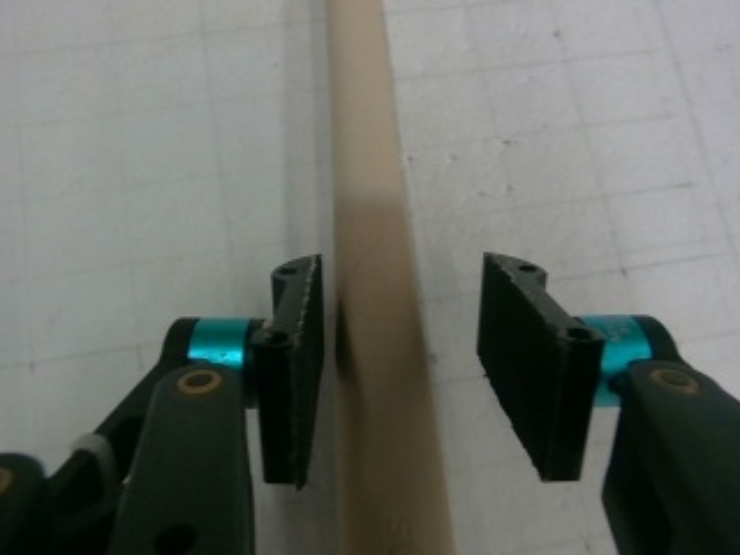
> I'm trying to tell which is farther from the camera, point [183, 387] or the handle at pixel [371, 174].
The handle at pixel [371, 174]
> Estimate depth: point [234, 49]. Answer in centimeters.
13.0 cm
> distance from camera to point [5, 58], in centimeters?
12.4 cm
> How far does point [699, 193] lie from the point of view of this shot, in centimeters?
13.4 cm
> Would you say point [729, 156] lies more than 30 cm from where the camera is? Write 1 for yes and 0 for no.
0
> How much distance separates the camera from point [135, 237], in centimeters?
11.8 cm
